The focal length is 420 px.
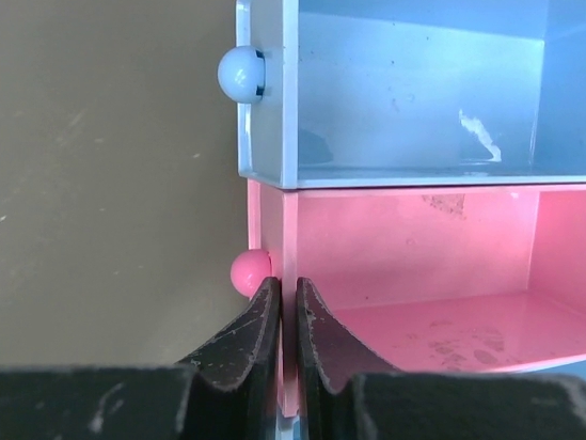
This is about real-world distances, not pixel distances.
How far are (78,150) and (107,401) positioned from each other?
0.517ft

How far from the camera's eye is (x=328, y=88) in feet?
0.626

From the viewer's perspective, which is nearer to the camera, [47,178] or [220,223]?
[47,178]

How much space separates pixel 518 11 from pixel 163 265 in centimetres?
19.6

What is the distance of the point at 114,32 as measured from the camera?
0.163 meters

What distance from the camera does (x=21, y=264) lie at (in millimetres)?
170

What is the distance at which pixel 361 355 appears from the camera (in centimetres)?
8.2

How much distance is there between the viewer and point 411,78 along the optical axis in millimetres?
201

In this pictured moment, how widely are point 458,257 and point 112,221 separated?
6.97 inches

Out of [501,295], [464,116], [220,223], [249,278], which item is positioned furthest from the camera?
[501,295]

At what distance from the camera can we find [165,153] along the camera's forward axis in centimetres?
17.7

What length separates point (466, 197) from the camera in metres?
0.224

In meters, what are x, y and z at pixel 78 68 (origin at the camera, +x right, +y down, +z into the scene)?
(-0.082, -0.058, 0.162)

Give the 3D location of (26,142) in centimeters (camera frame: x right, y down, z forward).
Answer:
(-10.2, -3.0, 16.1)

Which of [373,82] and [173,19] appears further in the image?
[373,82]

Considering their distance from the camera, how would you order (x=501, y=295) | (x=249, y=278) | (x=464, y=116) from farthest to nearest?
(x=501, y=295), (x=464, y=116), (x=249, y=278)

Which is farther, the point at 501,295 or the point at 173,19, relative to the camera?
the point at 501,295

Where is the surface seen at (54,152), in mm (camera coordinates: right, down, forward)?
(-93, -26, 165)

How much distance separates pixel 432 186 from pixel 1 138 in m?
0.160

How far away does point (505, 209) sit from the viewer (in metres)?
0.233

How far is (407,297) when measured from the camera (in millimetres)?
225

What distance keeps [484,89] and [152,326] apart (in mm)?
201

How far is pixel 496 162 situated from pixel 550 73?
0.175 feet
